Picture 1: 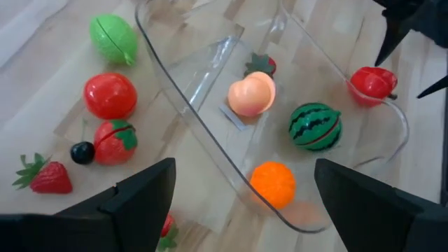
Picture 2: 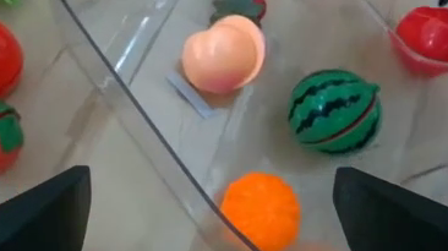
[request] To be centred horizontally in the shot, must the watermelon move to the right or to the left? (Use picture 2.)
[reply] left
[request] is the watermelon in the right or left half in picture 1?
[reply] right
